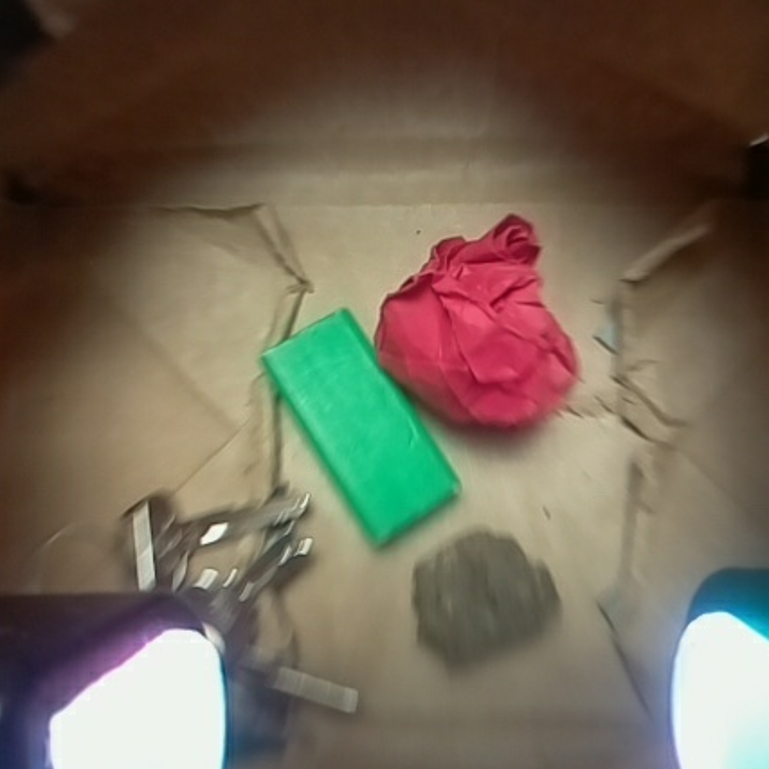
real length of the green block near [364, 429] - 6.1 centimetres.
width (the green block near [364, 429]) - 2.8 centimetres.
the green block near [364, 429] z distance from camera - 16.2 centimetres.
